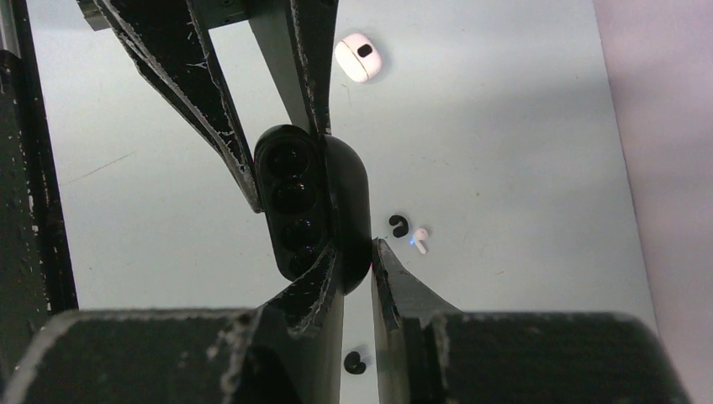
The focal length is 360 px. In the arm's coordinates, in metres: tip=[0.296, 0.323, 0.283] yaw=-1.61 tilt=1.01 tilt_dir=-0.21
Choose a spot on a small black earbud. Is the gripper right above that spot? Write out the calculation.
Small black earbud: pixel (397, 220)
Where the gripper would land: (297, 242)
Offset right in the image ≈ 0.115 m
Offset up in the image ≈ 0.026 m
Image right, in the arm's axes = (cos(yaw), sin(yaw)) = (cos(-1.61), sin(-1.61)) = (-0.039, -0.999)
Image up, in the arm's axes = (-sin(yaw), cos(yaw)) = (0.999, -0.039)
Move = offset right · image right + offset up · image up = 0.115 · (-0.039, -0.999) + 0.026 · (0.999, -0.039) = (0.021, -0.116) m
New position = tip + move = (0.296, 0.323) + (0.021, -0.116) = (0.317, 0.207) m
Length of the move = √(0.021² + (-0.116)²) = 0.118 m
Lined up (within 0.02 m)? 0.118 ≥ 0.02, so no
